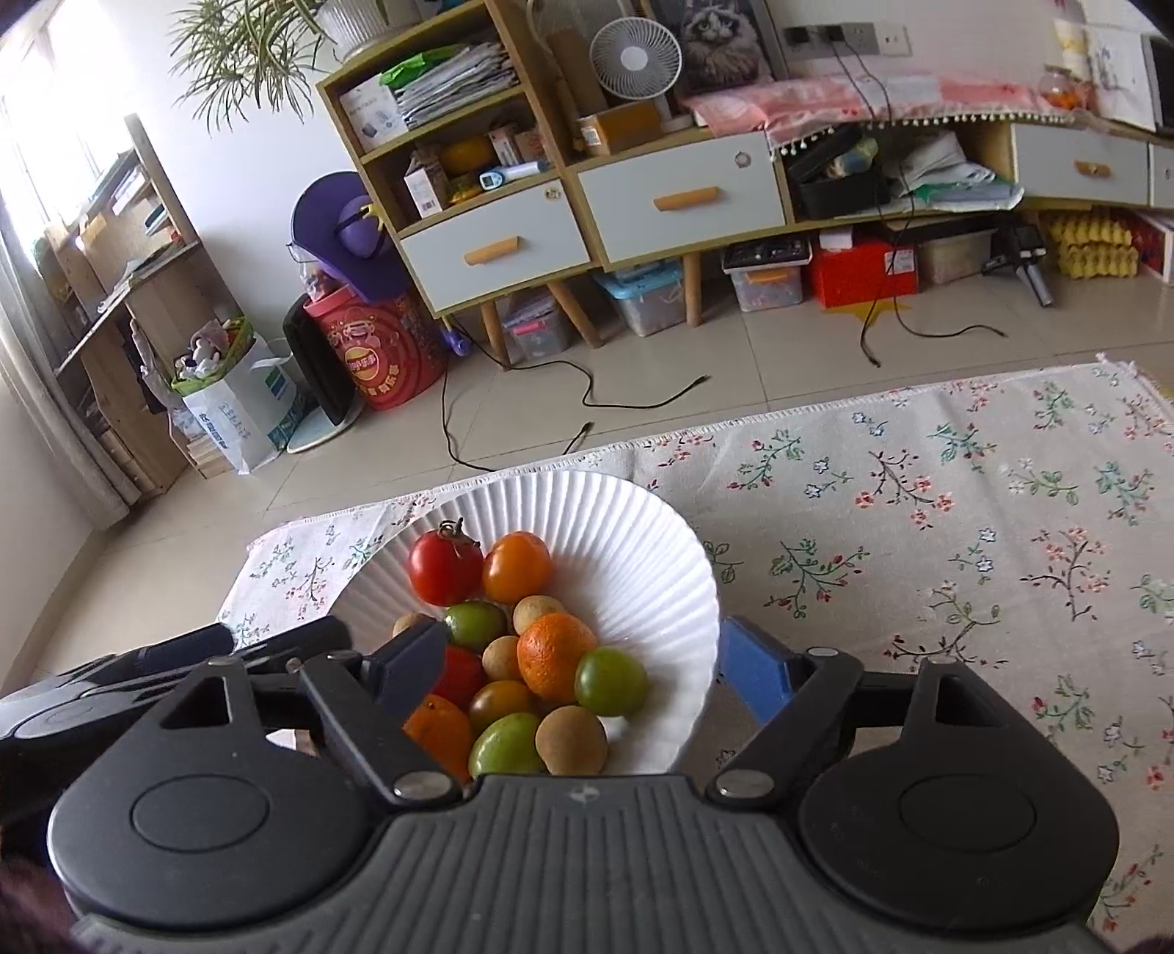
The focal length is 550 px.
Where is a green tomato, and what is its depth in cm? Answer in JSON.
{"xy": [610, 679], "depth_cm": 18.8}
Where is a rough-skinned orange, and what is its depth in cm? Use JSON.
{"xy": [555, 654], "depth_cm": 20.8}
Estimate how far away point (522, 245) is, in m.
1.002
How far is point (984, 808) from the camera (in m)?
0.042
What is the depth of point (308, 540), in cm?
42.0
